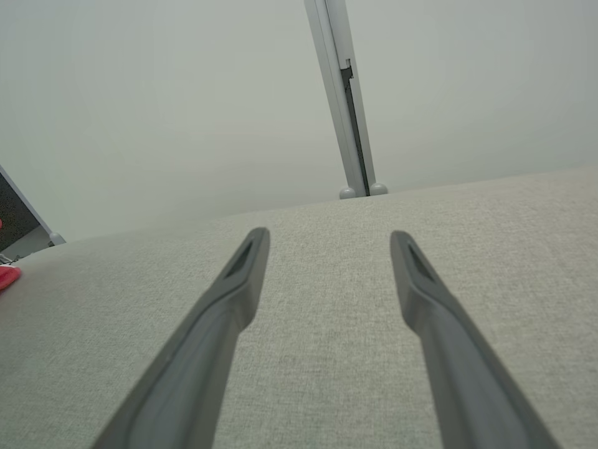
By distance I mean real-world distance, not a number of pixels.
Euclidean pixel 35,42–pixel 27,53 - 42 mm
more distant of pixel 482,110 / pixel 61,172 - Pixel 61,172
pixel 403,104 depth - 563 mm
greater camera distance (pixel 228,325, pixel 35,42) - Pixel 35,42
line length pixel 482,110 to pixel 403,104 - 145 mm
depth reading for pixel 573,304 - 172 mm
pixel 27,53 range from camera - 723 mm
